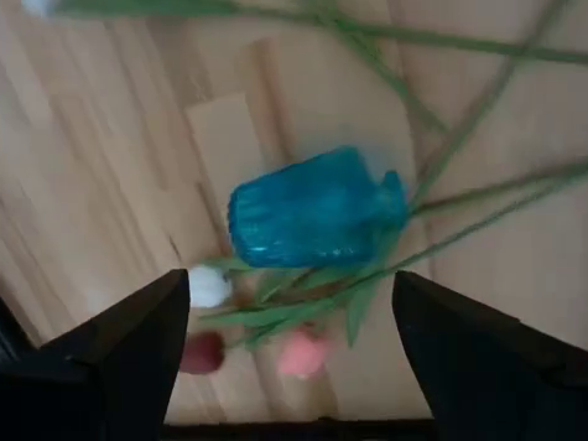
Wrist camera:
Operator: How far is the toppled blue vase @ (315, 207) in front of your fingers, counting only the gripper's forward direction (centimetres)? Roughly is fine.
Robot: 12 centimetres
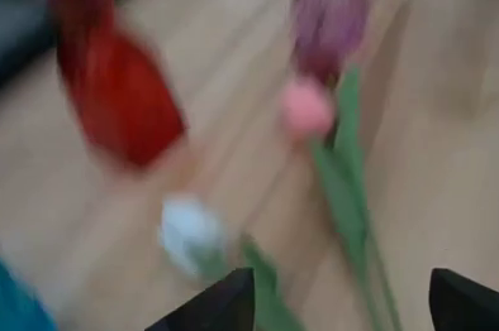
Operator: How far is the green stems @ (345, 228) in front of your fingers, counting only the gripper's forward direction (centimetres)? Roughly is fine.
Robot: 14 centimetres
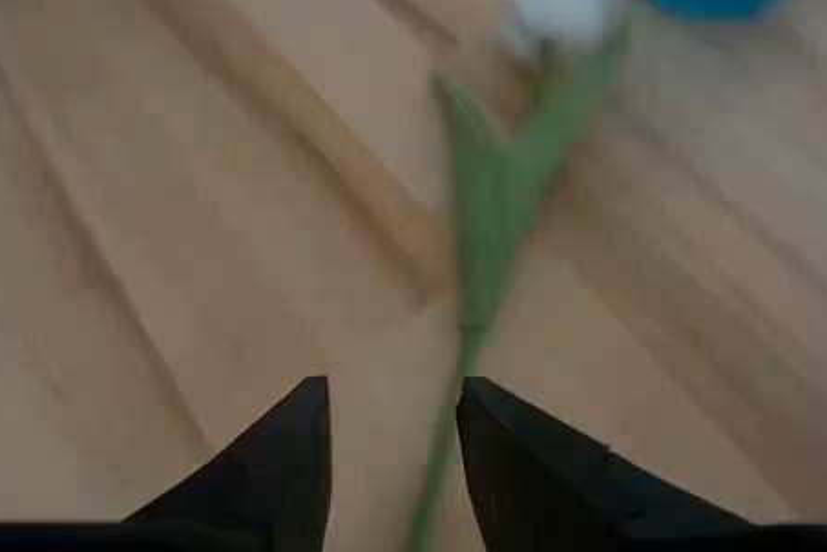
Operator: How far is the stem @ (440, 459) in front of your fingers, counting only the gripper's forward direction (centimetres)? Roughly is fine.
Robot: 3 centimetres
